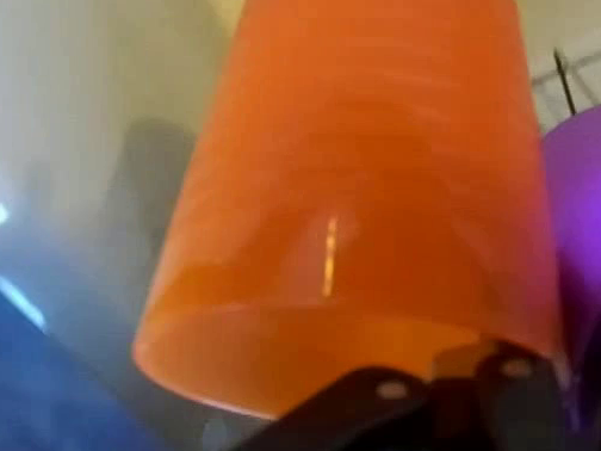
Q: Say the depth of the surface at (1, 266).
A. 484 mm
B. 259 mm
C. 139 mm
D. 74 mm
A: B. 259 mm
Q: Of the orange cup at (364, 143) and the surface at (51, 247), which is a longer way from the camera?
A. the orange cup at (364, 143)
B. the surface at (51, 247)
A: B. the surface at (51, 247)
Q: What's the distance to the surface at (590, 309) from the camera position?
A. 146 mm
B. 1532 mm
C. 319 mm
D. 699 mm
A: A. 146 mm
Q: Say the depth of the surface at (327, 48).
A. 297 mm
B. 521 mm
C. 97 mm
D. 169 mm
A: D. 169 mm
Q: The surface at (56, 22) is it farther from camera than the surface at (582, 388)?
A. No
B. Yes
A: B. Yes
